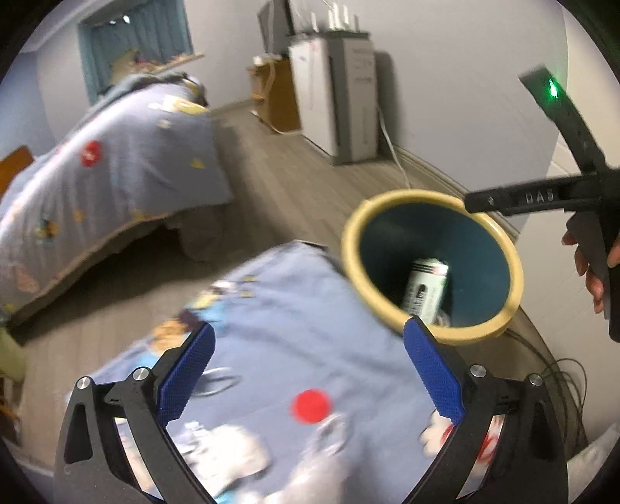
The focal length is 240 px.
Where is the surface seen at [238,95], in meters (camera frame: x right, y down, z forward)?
(-0.915, -2.024, 2.412)

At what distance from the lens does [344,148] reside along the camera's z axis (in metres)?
0.947

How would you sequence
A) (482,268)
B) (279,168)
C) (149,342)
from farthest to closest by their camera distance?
(279,168), (482,268), (149,342)

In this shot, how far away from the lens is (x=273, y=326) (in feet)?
0.859

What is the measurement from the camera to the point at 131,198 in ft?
1.561

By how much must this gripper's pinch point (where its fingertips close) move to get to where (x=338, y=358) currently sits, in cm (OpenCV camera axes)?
(2.9, 6.9, 9.7)

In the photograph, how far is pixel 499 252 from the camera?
27.8 cm

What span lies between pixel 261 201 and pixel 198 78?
8.368ft

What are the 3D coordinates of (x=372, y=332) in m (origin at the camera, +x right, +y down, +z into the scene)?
(0.065, 0.082, 0.240)

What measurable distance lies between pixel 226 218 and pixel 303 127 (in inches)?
27.23

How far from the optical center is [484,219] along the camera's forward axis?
0.304m

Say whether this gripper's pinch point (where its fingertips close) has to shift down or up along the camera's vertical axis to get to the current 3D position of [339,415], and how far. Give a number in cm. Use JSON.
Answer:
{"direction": "down", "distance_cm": 11.8}

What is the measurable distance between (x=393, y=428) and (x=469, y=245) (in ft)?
1.046

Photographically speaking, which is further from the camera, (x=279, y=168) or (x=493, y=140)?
(x=279, y=168)

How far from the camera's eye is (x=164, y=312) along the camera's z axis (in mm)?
571

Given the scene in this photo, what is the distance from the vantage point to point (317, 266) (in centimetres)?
31.2

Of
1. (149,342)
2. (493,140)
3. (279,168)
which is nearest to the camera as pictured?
(149,342)

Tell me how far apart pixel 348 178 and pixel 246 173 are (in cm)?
48.4

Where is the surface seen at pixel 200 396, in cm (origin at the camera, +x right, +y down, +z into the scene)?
(-12.4, 15.7, 21.4)

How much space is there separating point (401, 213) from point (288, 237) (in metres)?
0.408

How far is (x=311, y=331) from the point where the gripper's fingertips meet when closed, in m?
0.131

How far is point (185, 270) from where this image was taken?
2.201 ft

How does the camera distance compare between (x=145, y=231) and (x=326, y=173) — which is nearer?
(x=145, y=231)

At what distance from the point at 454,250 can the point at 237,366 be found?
39.9 cm

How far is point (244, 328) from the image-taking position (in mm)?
264

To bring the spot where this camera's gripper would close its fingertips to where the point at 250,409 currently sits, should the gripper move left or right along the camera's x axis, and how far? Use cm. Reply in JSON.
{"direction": "left", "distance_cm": 6.2}

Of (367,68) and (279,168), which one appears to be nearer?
(367,68)
